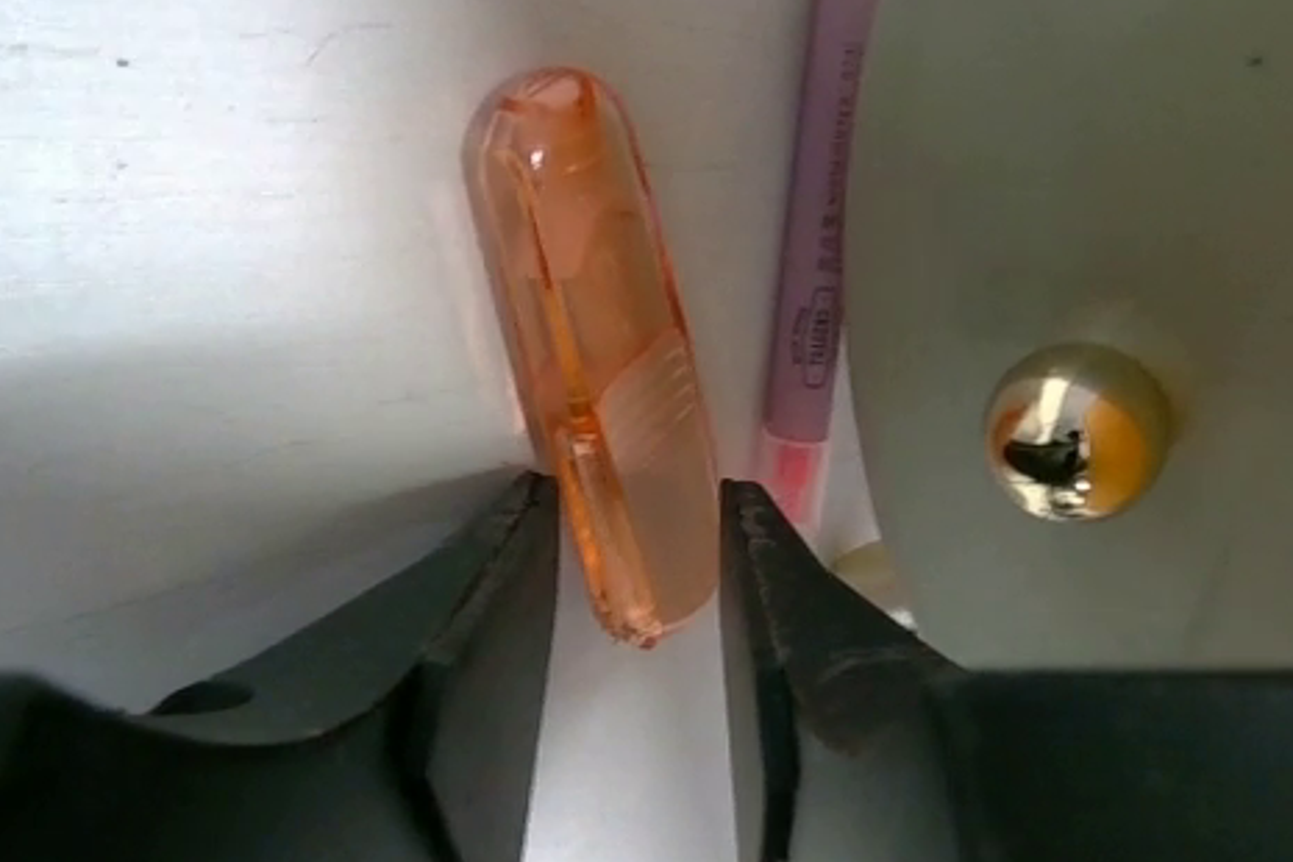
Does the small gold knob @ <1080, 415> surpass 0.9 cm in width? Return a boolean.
true
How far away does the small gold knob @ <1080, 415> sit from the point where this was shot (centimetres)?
Estimated at 13.5 cm.
